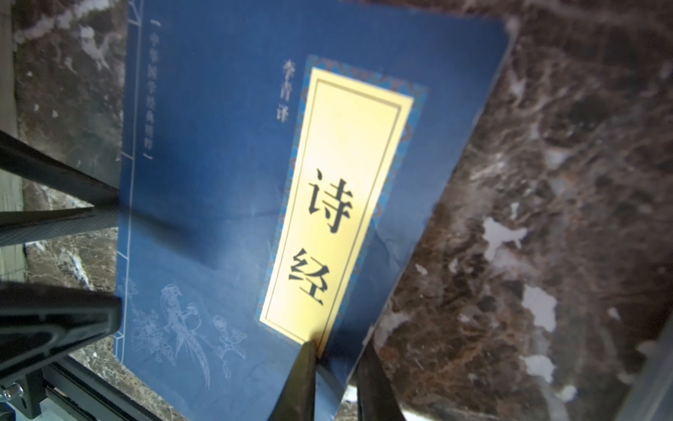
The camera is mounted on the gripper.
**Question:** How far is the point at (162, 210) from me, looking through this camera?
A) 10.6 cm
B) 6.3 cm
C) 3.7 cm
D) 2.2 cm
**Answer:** A

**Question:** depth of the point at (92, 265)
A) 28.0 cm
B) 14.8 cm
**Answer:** B

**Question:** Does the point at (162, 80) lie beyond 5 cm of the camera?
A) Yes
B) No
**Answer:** A

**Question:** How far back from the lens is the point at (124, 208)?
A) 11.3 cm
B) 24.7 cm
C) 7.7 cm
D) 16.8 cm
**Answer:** A

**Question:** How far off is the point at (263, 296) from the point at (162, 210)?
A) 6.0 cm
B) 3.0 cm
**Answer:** A

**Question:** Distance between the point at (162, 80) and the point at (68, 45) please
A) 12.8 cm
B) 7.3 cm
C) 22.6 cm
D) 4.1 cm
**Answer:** B

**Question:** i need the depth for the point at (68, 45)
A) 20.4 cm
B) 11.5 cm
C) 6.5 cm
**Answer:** B

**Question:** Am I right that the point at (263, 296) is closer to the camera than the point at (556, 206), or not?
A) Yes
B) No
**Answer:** B

